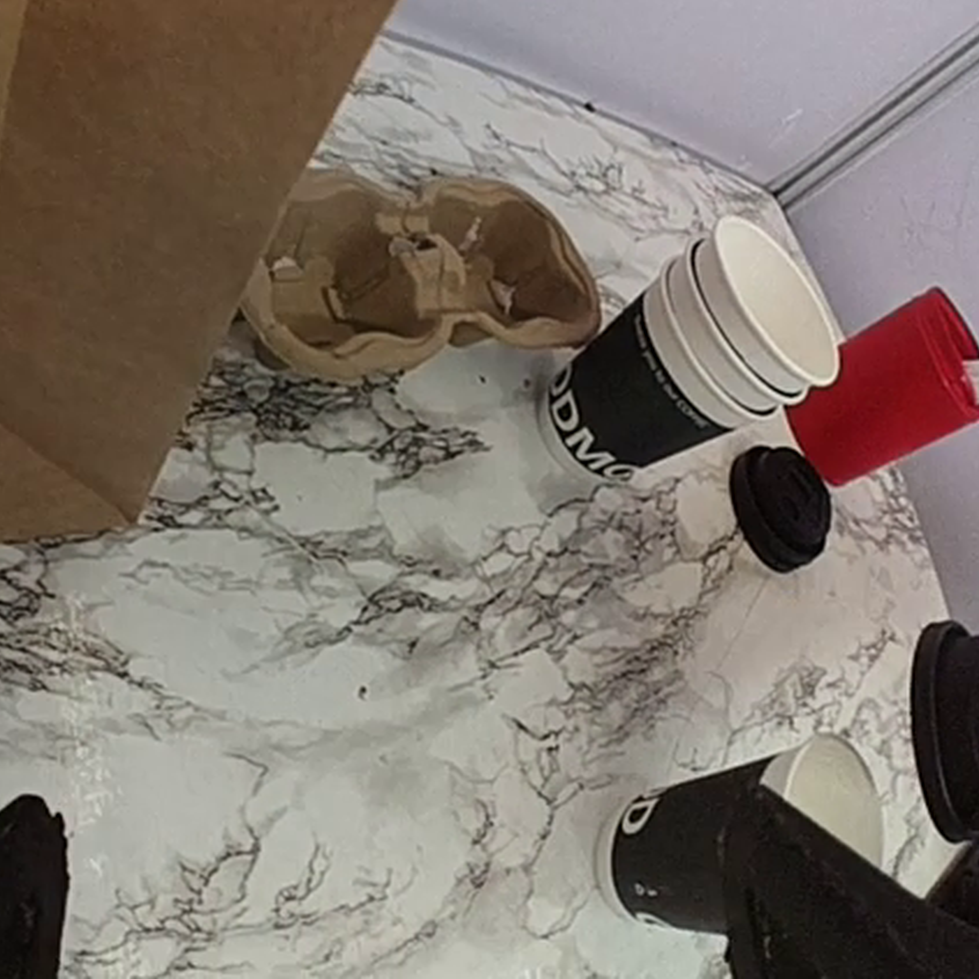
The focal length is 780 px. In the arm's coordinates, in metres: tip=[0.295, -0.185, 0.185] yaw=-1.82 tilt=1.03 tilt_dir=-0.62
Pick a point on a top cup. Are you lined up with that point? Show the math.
Top cup: at (764, 302)
Spot straight below the gripper: (118, 821)
Error right in the image ~ 0.214 m
Error up in the image ~ 0.201 m
Image right, in the arm's axes = (cos(yaw), sin(yaw)) = (cos(-1.82), sin(-1.82)) = (-0.247, -0.969)
Image up, in the arm's axes = (-sin(yaw), cos(yaw)) = (0.969, -0.247)
Move = error right * image right + error up * image up = 0.214 * (-0.247, -0.969) + 0.201 * (0.969, -0.247) = (0.142, -0.257) m
Target = tip + move = (0.295, -0.185) + (0.142, -0.257) = (0.437, -0.442) m
Distance to move = sqrt(0.142**2 + (-0.257)**2) = 0.294 m
Lined up (within 0.02 m)? 0.294 >= 0.02, so no
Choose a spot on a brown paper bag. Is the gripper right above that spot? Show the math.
Brown paper bag: at (33, 98)
Spot straight below the gripper: (118, 821)
Error right in the image ~ -0.069 m
Error up in the image ~ 0.118 m
Image right, in the arm's axes = (cos(yaw), sin(yaw)) = (cos(-1.82), sin(-1.82)) = (-0.247, -0.969)
Image up, in the arm's axes = (-sin(yaw), cos(yaw)) = (0.969, -0.247)
Move = error right * image right + error up * image up = -0.069 * (-0.247, -0.969) + 0.118 * (0.969, -0.247) = (0.131, 0.038) m
Target = tip + move = (0.295, -0.185) + (0.131, 0.038) = (0.426, -0.147) m
Distance to move = sqrt(0.131**2 + 0.038**2) = 0.136 m
Lined up (within 0.02 m)? 0.136 >= 0.02, so no
